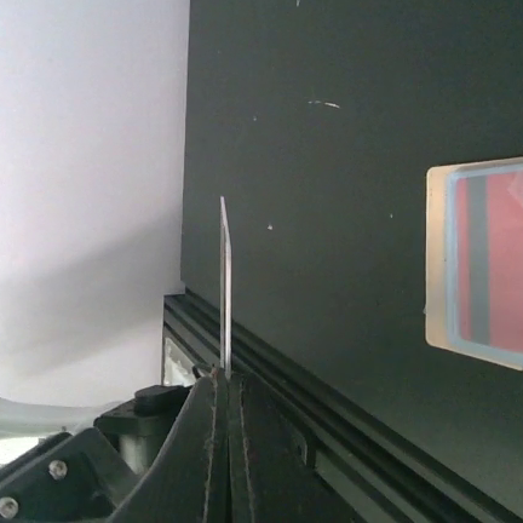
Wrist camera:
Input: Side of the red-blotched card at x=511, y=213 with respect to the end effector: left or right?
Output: right
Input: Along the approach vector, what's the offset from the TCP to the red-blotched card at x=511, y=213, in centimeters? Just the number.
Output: 13.6
